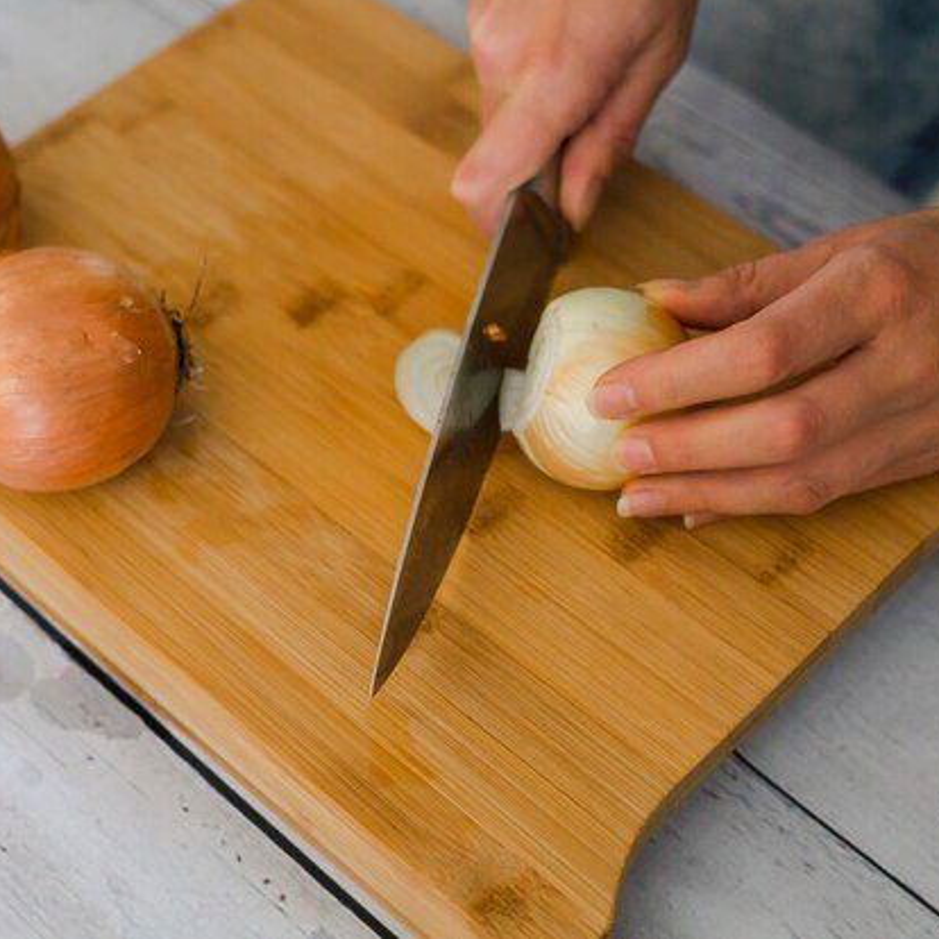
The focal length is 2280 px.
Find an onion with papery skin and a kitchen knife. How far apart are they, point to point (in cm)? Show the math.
Onion with papery skin: pixel (44, 375), depth: about 66.9 cm
Kitchen knife: pixel (475, 402), depth: about 69.7 cm
Gap across the image: about 12.7 cm
Depth gap = 69.7 - 66.9 = 2.8 cm
Distance = sqrt(gap across the image^2 + depth gap^2) = sqrt(12.7^2 + 2.8^2) = 13.0 cm
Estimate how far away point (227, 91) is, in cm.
82.1
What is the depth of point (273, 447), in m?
0.72
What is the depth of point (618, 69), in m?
0.76
